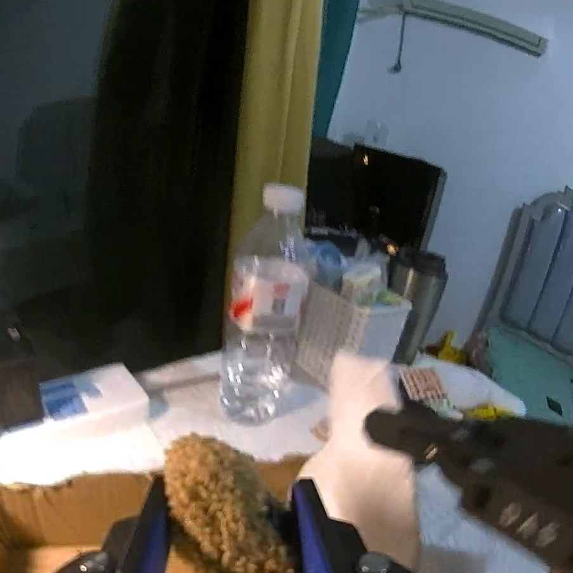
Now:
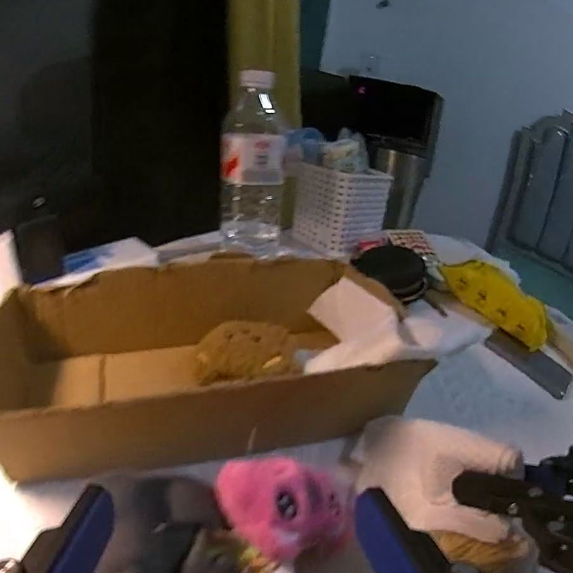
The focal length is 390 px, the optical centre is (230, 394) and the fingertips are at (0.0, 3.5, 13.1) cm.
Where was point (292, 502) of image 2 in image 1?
out of view
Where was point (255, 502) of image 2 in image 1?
out of view
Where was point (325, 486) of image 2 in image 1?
out of view
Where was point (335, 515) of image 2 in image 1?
out of view
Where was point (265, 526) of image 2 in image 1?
out of view
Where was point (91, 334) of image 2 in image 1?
[68, 528]
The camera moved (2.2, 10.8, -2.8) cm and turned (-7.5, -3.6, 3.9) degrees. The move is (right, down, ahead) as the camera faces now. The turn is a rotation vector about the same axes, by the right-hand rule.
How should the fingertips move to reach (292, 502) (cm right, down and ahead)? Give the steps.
Match in image 1: out of view, so can't triangulate
Depth by eye ≈ 16.1 cm
Right of the camera ≈ 2.7 cm
Down from the camera ≈ 4.7 cm
Offset = (right, down, depth) − fingertips = (2.7, 4.7, 16.1) − (0.0, 3.5, 13.1) = (2.7, 1.2, 3.0) cm
Between the fingers? no
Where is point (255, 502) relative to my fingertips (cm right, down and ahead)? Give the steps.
Match in image 1: out of view, so can't triangulate
Depth by eye ≈ 15.5 cm
Right of the camera = (x − centre x) × depth ÷ focal length = (255 − 230) × 15.5 ÷ 390 = 1.0 cm
Down from the camera = (y − centre y) × depth ÷ focal length = (502 − 394) × 15.5 ÷ 390 = 4.3 cm
Offset = (right, down, depth) − fingertips = (1.0, 4.3, 15.5) − (0.0, 3.5, 13.1) = (1.0, 0.8, 2.4) cm
Between the fingers? no
